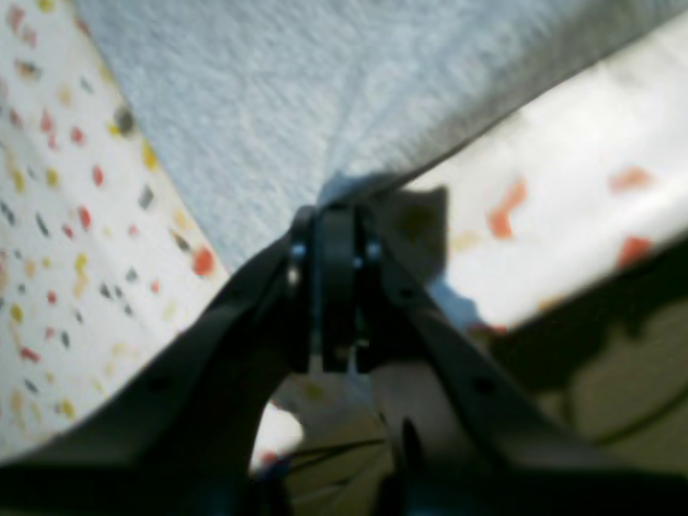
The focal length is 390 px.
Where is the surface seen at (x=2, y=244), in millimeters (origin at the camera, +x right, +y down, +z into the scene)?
(-218, -8, 238)

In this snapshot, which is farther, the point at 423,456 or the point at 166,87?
the point at 166,87

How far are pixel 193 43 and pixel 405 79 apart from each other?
9.8 cm

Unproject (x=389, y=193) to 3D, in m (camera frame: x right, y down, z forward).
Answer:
(0.015, -0.022, 0.133)

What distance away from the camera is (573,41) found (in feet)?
0.356

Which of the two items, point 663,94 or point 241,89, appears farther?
point 241,89

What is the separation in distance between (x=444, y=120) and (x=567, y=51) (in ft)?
0.119

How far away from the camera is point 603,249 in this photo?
113mm

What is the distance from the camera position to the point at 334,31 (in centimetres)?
13.7

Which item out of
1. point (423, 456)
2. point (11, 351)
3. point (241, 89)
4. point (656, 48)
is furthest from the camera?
point (11, 351)

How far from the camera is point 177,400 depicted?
5.8 cm

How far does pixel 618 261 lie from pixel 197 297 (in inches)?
6.36

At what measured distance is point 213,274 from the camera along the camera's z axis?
17.4 cm

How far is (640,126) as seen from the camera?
0.346 feet

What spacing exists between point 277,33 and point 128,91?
3.34 inches

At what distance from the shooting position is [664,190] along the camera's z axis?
105 millimetres

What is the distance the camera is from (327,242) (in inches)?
3.62

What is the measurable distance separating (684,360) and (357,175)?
0.841m

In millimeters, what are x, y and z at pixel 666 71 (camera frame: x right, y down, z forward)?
(82, -48, 102)

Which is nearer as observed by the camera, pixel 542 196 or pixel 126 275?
pixel 542 196

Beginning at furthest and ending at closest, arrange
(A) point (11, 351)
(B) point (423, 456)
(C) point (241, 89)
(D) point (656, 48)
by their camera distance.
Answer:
(A) point (11, 351) > (C) point (241, 89) > (D) point (656, 48) > (B) point (423, 456)

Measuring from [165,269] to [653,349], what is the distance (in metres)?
0.841

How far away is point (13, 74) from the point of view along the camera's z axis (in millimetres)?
214
